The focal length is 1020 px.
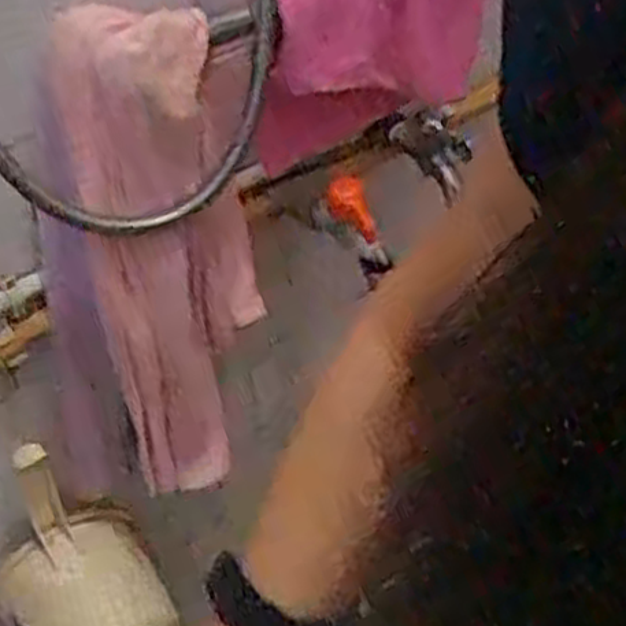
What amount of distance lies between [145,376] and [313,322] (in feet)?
0.676

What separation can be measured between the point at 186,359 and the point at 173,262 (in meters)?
0.108

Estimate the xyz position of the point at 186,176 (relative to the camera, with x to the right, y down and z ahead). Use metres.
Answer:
(-0.084, -0.091, 0.675)

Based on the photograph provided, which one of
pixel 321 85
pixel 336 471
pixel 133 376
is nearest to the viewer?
pixel 336 471

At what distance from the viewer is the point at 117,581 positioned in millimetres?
940

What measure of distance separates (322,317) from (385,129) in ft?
0.675

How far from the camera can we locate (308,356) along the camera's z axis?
38.74 inches

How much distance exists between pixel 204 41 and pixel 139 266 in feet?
0.534

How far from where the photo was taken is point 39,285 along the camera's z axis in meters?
0.756

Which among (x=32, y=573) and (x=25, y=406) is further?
(x=32, y=573)

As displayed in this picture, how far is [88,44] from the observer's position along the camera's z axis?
0.620 metres

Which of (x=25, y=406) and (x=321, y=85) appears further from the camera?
(x=25, y=406)

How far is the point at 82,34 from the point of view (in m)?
0.621

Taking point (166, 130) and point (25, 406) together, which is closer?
point (166, 130)

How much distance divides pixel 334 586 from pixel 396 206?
0.482 m

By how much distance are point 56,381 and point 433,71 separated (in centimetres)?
37.7

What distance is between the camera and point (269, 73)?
65.9 cm

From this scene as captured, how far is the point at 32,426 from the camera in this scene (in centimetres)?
81.5

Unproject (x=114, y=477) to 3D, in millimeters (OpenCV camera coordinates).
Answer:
(-174, 144, 891)

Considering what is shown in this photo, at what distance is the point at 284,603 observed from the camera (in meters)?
0.464

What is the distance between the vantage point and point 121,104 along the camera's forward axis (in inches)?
24.88

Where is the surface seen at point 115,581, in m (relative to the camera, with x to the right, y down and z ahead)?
(-0.182, 0.247, 0.938)

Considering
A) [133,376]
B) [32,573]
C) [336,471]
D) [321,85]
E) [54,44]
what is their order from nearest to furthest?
[336,471]
[54,44]
[321,85]
[133,376]
[32,573]
